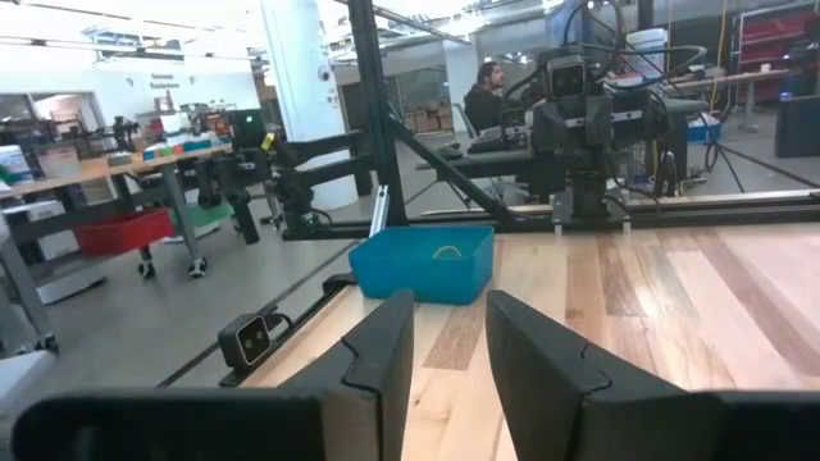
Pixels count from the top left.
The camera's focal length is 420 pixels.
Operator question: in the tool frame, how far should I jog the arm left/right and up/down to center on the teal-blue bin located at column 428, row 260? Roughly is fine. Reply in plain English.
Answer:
Move the gripper 1 cm right and 16 cm down.
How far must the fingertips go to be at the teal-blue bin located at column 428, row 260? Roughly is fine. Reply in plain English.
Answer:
My estimate: 41 cm.
